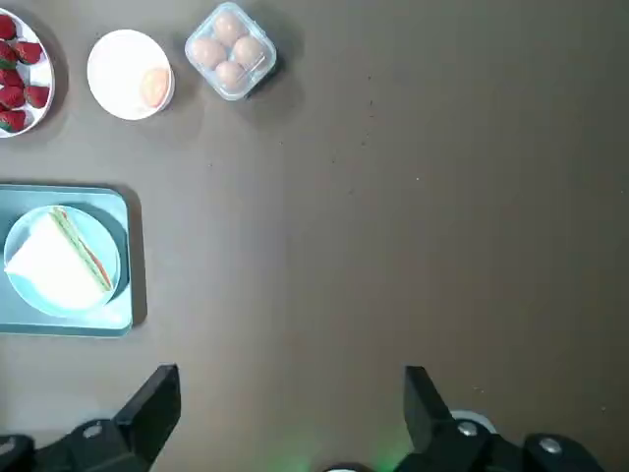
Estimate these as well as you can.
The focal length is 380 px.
What depth would a depth sensor at the camera report for the point at (35, 223)? A rough figure will do.
approximately 23 inches

What depth would a depth sensor at the camera report for the point at (10, 305)? A rough figure will do.
approximately 25 inches

What depth would a depth sensor at the camera report for the point at (585, 326)? A rough figure will do.
approximately 25 inches

What depth would a depth sensor at the camera report for the point at (76, 407)? A rough figure will do.
approximately 27 inches

What depth would a depth sensor at the camera report for the point at (200, 159)? A rough figure will do.
approximately 23 inches

What depth would a depth sensor at the camera report for the point at (385, 286)? A rough figure will do.
approximately 25 inches

Where along the depth axis is the point at (165, 45), counting from the camera? A rough figure will do.
approximately 22 inches

Not the pixel distance, the real one: how far is the point at (200, 159) from the point at (76, 407)? A rough figure will do.
approximately 20 inches

